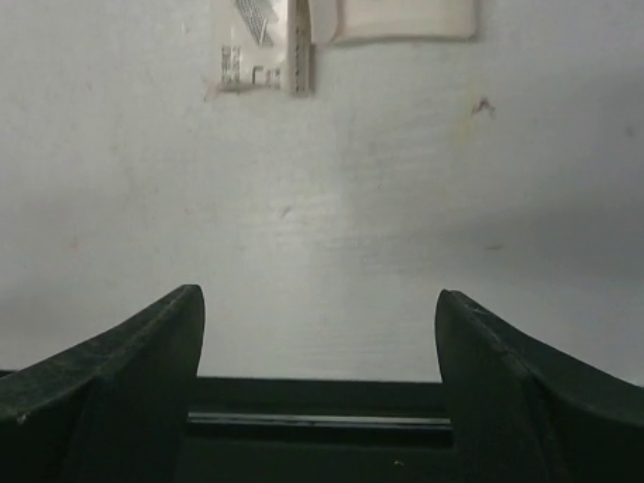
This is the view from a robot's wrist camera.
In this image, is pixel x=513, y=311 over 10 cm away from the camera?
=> yep
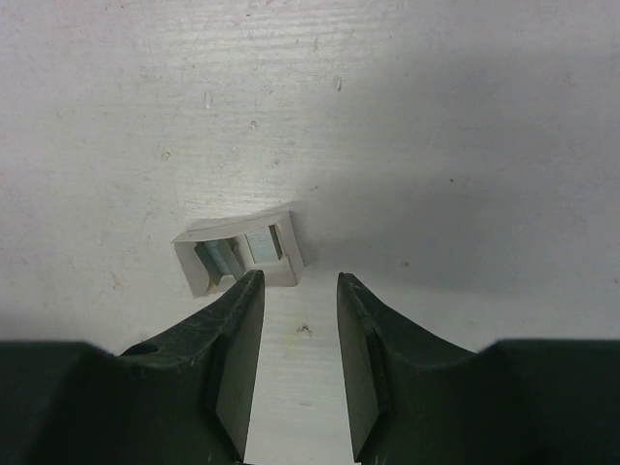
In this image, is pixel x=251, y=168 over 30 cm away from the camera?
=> nope
